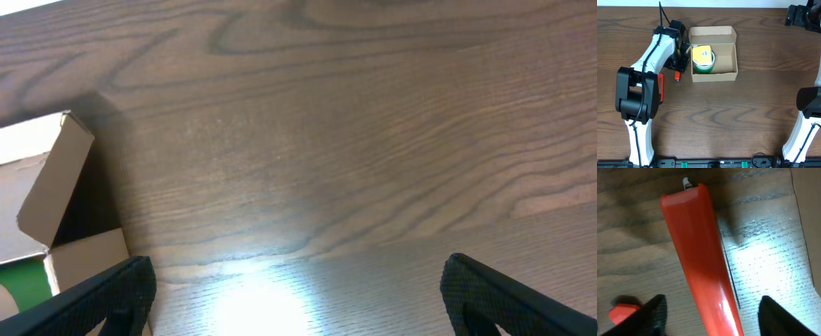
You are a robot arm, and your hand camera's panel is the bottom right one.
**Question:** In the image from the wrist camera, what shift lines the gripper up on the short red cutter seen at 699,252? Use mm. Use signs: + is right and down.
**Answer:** (-5, -32)

